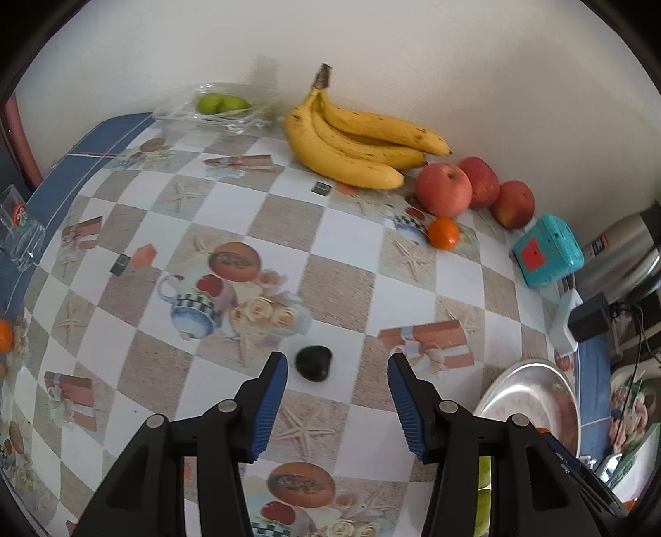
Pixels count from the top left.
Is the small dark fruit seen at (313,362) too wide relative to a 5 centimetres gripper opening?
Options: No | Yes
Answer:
No
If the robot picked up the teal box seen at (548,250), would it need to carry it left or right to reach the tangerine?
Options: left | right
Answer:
left
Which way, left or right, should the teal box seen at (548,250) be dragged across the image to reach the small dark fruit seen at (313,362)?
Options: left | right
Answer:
left
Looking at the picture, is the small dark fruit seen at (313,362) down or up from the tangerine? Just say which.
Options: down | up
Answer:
down
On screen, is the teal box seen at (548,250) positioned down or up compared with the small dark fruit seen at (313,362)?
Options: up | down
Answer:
up
